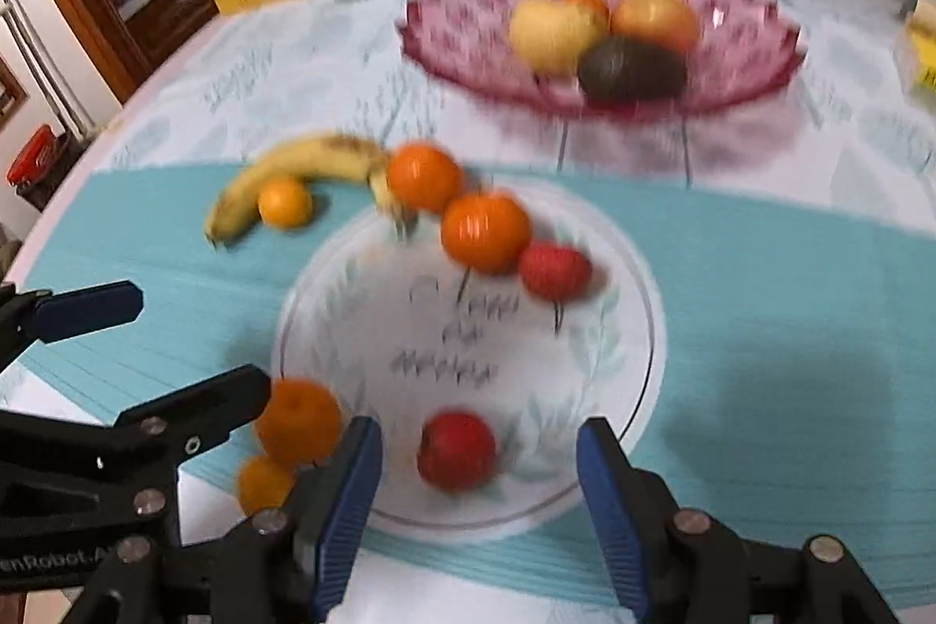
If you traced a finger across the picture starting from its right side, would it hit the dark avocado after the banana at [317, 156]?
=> No
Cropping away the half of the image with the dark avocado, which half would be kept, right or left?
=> Left
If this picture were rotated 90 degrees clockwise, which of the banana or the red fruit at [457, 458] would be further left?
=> The red fruit
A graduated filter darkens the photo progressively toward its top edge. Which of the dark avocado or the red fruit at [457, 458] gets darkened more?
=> The dark avocado
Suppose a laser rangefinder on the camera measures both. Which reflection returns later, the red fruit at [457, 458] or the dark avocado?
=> The dark avocado
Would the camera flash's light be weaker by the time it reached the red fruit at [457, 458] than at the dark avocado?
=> No
